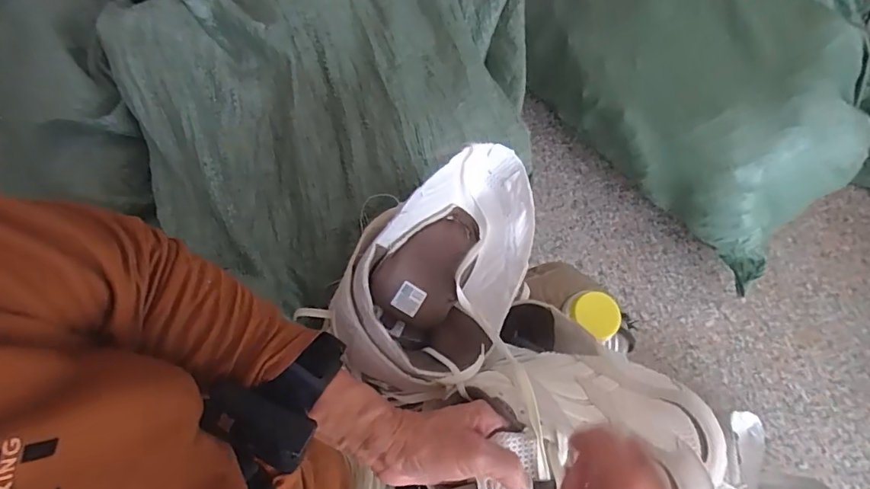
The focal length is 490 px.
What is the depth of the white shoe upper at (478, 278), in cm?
44.3
